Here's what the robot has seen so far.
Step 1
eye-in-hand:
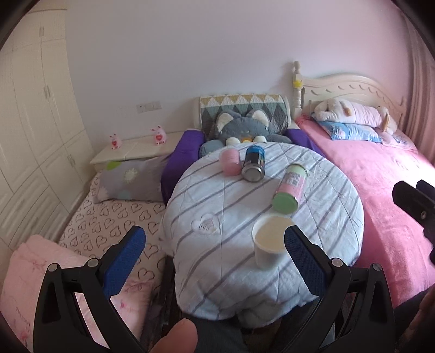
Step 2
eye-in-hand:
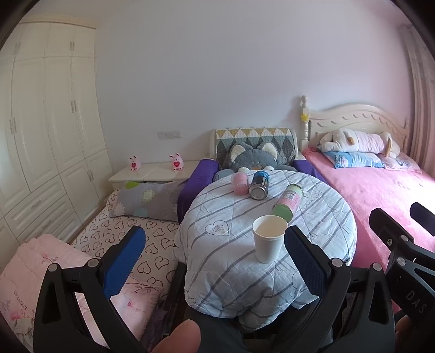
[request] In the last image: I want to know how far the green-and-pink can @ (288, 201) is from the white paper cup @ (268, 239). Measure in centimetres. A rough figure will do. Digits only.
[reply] 18
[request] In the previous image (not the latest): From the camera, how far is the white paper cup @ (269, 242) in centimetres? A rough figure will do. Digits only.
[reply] 22
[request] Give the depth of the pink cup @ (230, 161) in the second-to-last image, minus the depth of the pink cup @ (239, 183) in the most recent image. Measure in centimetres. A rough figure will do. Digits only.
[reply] -10
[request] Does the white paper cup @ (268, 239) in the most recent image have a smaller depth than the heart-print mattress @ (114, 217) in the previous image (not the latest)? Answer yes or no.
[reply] Yes
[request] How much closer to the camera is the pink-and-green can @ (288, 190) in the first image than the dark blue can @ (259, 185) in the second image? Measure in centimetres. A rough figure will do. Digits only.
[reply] 20
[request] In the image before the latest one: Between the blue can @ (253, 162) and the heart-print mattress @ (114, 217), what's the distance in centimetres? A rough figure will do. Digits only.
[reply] 99
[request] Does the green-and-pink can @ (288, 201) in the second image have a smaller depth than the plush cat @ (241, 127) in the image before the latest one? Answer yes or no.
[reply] Yes
